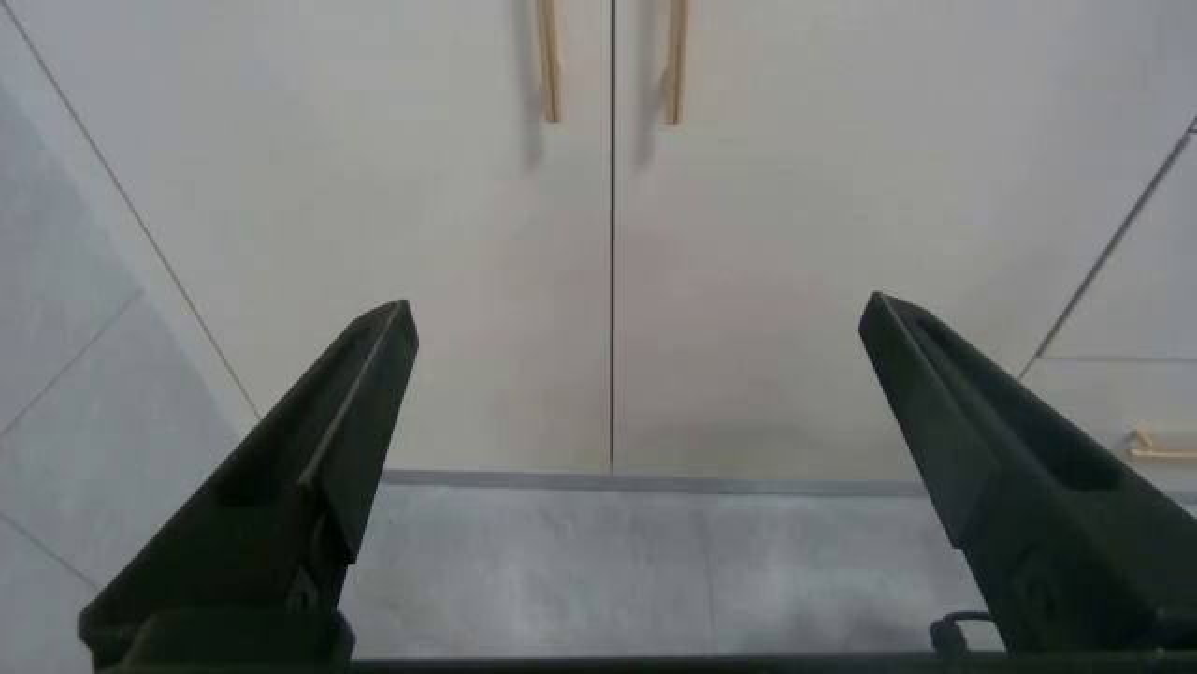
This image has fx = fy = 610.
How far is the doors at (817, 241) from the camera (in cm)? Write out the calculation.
Actual span ≈ 34.8 cm
Edges: (618, 241), (1106, 241)
Apparent span = 1106 − 618 = 488 px
Depth = focal length × actual span / apparent span = 610 × 34.8 / 488 = 43.5 cm
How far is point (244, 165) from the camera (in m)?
0.44
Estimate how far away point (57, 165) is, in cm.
45.1
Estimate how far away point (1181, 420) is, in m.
0.56
